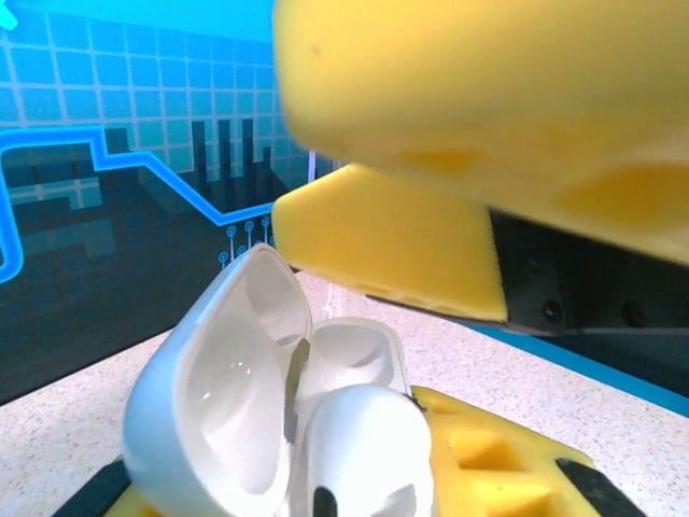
In terms of distance from the camera, does point 582,437 exceed the glossy white earbud located at 373,447? Format: JSON
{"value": true}

Distance from point 402,340 to the white charging case located at 221,399, in cm? Format: JSON
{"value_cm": 60.6}

Given point 24,381 and the white charging case located at 221,399, return the one farther from the camera. Format: JSON
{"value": "point 24,381"}

Is point 402,340 or point 89,282 the nearer one? Format: JSON
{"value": "point 89,282"}

Which is at less depth: point 143,296 or point 529,290? Format: JSON
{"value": "point 529,290"}

